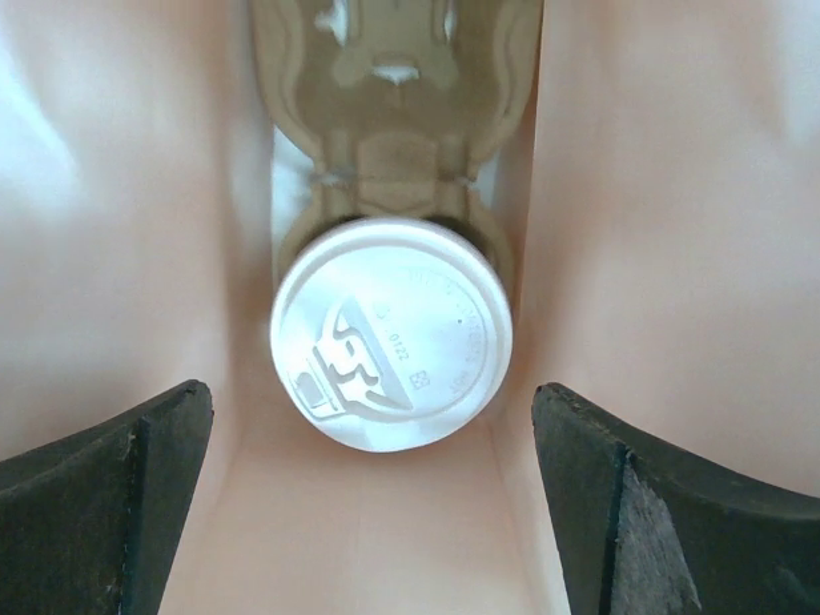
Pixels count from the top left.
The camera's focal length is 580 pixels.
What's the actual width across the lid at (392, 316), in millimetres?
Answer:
85
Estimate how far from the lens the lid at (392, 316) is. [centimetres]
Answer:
20.1
